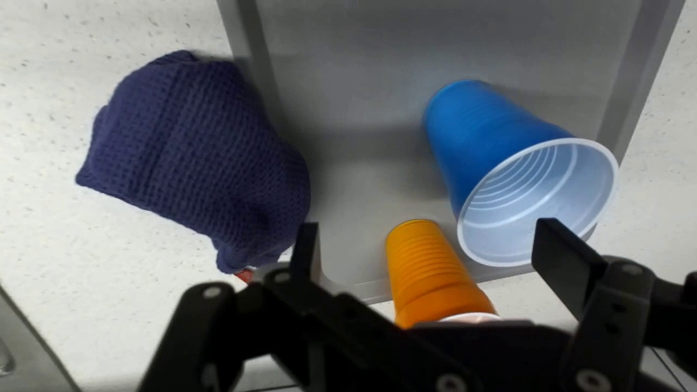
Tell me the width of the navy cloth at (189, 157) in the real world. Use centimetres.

approximately 8.8 centimetres

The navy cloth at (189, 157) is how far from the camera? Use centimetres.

approximately 21.6 centimetres

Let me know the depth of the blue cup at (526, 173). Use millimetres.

approximately 268 millimetres

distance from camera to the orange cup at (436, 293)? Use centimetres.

approximately 30.3 centimetres

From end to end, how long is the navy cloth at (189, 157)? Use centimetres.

approximately 14.8 centimetres

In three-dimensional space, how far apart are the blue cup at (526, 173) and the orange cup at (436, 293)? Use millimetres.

approximately 110 millimetres

